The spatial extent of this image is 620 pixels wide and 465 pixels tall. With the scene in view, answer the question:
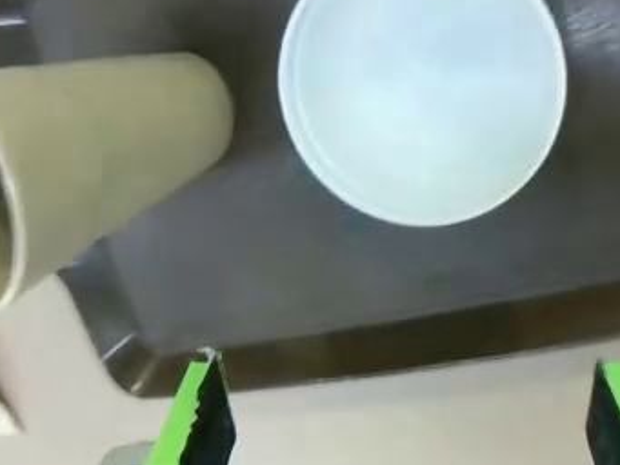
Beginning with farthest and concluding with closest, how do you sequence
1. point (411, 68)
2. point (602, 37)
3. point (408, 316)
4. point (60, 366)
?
1. point (60, 366)
2. point (408, 316)
3. point (411, 68)
4. point (602, 37)

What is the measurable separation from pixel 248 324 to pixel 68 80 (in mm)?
194

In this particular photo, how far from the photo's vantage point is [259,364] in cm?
38.1

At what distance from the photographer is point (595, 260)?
29.5cm

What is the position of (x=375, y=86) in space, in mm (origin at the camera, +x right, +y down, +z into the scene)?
(29, -66, 292)

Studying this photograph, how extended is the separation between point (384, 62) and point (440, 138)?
43 millimetres

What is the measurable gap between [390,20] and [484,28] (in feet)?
0.14

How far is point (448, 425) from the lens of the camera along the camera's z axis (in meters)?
0.36

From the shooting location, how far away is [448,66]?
0.28 m

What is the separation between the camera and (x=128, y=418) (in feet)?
1.54

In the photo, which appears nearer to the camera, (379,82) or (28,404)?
(379,82)

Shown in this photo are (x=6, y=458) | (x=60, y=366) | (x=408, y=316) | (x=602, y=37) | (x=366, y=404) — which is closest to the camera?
(x=602, y=37)

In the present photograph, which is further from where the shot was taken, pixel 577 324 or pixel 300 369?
pixel 300 369

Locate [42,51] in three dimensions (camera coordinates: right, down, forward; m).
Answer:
(-0.170, -0.109, 0.381)

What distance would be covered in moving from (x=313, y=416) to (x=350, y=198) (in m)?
0.18

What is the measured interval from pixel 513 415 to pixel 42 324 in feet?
1.12

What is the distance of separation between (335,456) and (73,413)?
0.737 ft

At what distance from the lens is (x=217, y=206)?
36.6cm

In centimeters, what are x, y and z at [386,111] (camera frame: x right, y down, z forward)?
(3.4, -5.4, 29.3)

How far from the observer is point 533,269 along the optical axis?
30.8 centimetres

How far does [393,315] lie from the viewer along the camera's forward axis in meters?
0.35

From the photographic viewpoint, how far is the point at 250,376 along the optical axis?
378mm

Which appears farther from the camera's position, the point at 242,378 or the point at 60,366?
the point at 60,366
